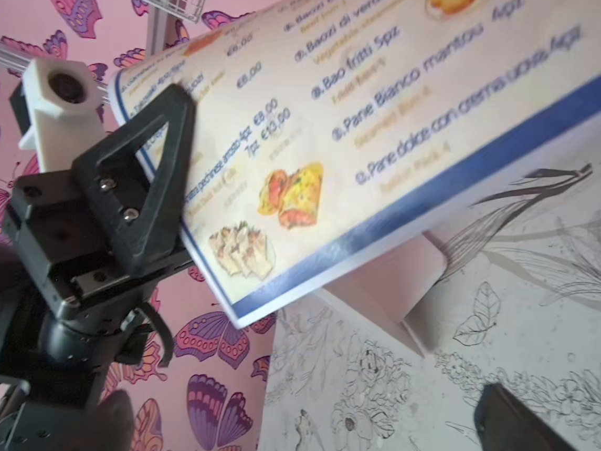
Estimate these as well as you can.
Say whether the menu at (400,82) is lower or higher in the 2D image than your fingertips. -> higher
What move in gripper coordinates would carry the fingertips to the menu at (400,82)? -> 3.4 cm right, 6.8 cm up, 7.6 cm forward
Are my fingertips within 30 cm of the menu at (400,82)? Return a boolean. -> true
